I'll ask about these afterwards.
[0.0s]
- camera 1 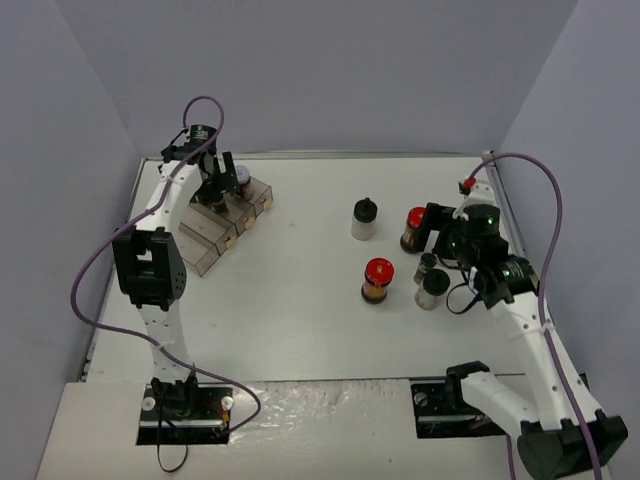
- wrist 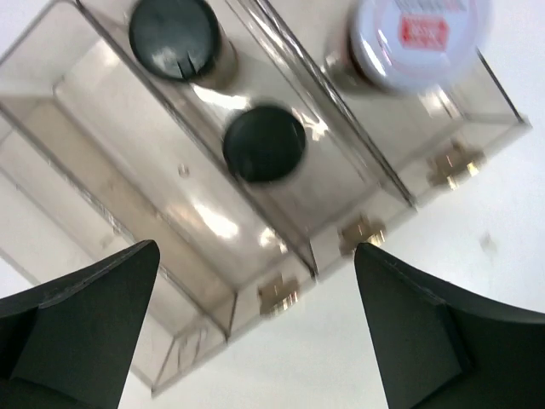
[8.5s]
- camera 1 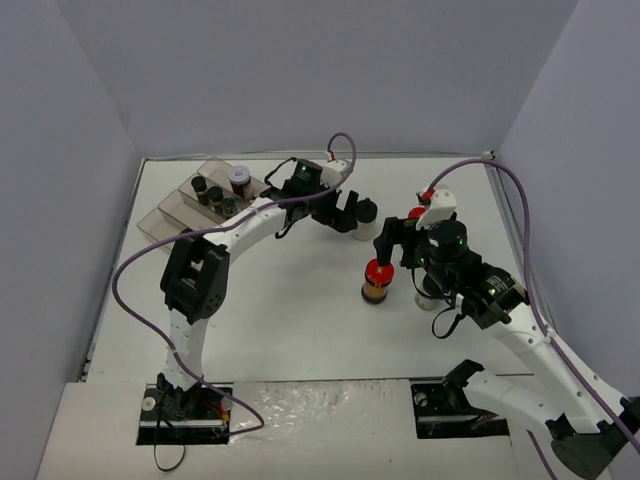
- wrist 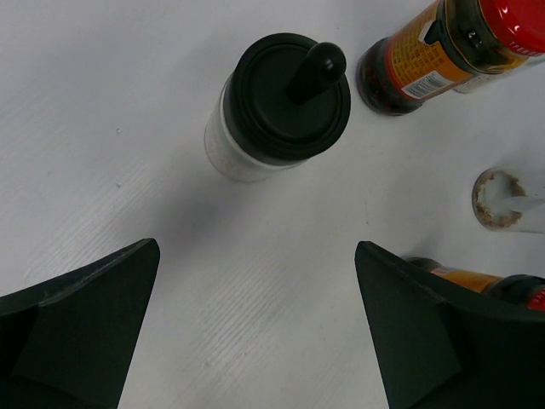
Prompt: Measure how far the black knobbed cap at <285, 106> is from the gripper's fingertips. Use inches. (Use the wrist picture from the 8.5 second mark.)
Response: 2.5

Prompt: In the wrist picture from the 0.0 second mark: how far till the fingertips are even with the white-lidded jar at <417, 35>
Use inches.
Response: 2.9

